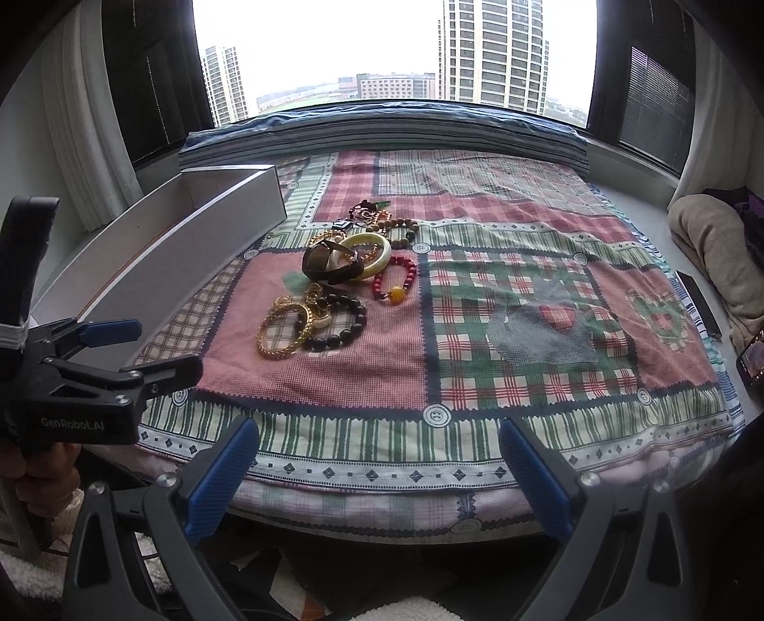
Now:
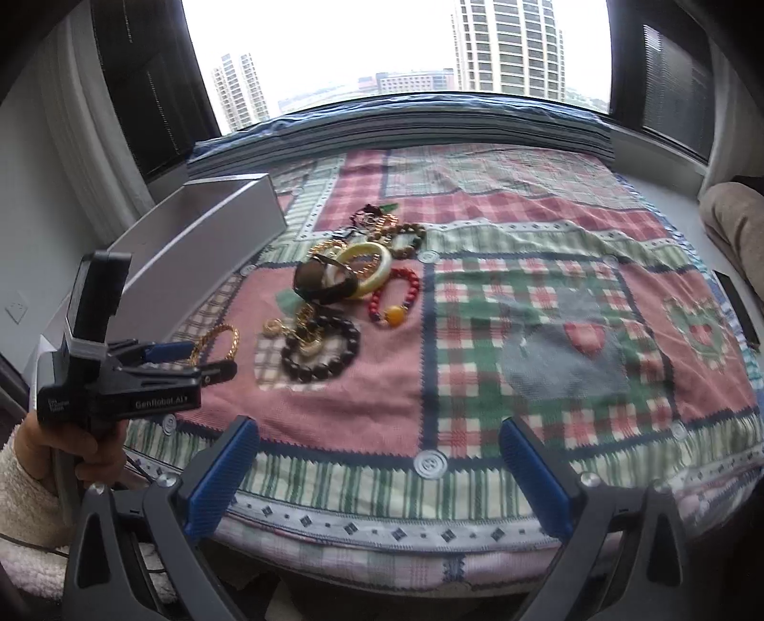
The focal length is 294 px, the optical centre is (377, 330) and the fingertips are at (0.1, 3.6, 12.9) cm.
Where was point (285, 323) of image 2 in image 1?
[294, 300]
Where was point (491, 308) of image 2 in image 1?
[478, 292]
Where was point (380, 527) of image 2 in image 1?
[399, 471]
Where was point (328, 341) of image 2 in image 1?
[337, 316]
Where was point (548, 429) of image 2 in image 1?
[532, 388]
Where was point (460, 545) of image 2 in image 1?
[469, 482]
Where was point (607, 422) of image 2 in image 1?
[581, 385]
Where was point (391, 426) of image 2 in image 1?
[400, 385]
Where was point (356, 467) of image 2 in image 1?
[373, 420]
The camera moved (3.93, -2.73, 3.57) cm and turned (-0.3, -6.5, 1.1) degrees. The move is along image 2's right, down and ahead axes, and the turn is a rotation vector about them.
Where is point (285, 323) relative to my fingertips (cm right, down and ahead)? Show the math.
In image 1: (294, 300)
Lens distortion: small
With the camera's turn undone = (294, 300) rotated by (0.3, 6.5, -1.1) degrees = (328, 300)
Parallax in x = 328 − 285 = 43 px
Pixels from centre = 328 − 377 = -49 px
Depth = (focal length × move right − pixels from centre × move ahead) ÷ parallax = (294 × 3.93 − (-49) × 3.57) ÷ 43 = (1155.42 − (-174.93)) ÷ 43 = 1330.35 ÷ 43 = 30.9 cm
Right of the camera ≈ -10.0 cm
Down from the camera ≈ -0.8 cm
From the fingertips = (right, down, depth) − fingertips = (-10.0, -0.8, 30.9) − (0.1, 3.6, 12.9) = (-10.1, -4.4, 18.0) cm
Is that point where the fingertips would close? no
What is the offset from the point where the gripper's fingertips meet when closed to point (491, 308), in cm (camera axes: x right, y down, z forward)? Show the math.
In image 1: (478, 292)
Lens distortion: small
With the camera's turn undone = (478, 292) rotated by (0.3, 6.5, -1.1) degrees = (516, 286)
Parallax in x = 516 − 491 = 25 px
Pixels from centre = 516 − 377 = 139 px
Depth = (focal length × move right − pixels from centre × move ahead) ÷ parallax = (294 × 3.93 − 139 × 3.57) ÷ 25 = (1155.42 − 496.23) ÷ 25 = 659.19 ÷ 25 = 26.4 cm
Right of the camera ≈ 10.8 cm
Down from the camera ≈ -2.1 cm
From the fingertips = (right, down, depth) − fingertips = (10.8, -2.1, 26.4) − (0.1, 3.6, 12.9) = (10.7, -5.7, 13.5) cm
Is that point where the fingertips would close? no
